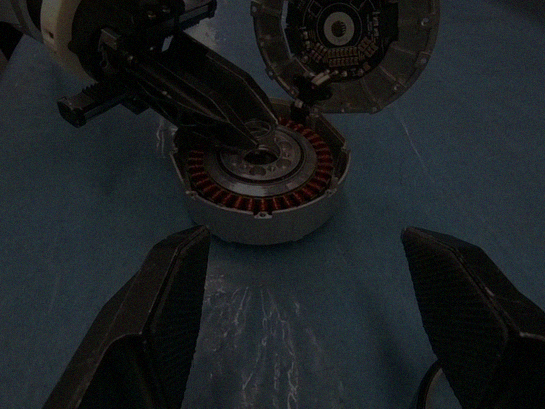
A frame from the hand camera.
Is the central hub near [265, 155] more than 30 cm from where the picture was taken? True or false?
false

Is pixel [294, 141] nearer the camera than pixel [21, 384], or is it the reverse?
pixel [21, 384]

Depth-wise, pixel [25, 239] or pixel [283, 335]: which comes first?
pixel [283, 335]

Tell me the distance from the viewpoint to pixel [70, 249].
16.3 cm

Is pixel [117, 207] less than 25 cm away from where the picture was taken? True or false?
true

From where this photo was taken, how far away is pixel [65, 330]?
13.8 cm

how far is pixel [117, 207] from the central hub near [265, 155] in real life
8.5 cm

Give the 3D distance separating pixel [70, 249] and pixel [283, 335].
11.1 cm

